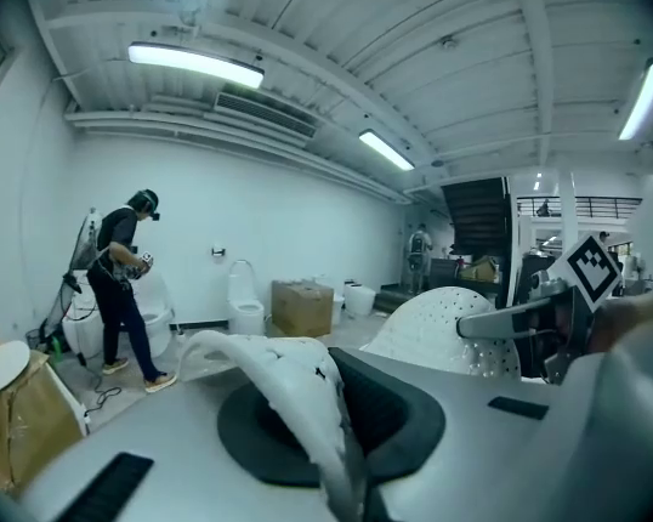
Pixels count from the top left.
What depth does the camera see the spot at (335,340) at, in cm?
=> 242.2 centimeters
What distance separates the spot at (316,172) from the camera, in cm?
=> 311.6 centimeters
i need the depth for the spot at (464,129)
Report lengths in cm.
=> 187.3 centimeters
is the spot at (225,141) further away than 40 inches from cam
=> yep
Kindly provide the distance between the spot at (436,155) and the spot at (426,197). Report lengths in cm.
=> 208.4 centimeters
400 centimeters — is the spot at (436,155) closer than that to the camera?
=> yep
